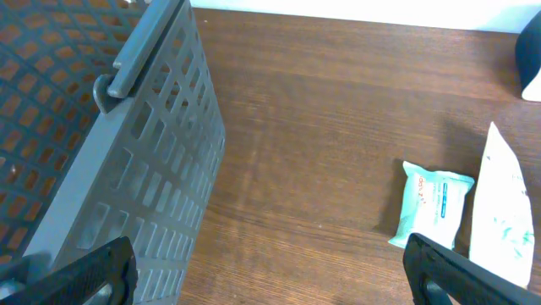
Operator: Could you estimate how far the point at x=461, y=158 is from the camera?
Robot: 39.1 centimeters
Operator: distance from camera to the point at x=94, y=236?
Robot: 16.0 centimeters
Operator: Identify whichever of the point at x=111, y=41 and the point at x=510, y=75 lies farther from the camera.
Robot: the point at x=510, y=75
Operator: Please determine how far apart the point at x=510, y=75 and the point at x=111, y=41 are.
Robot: 59.9 centimeters
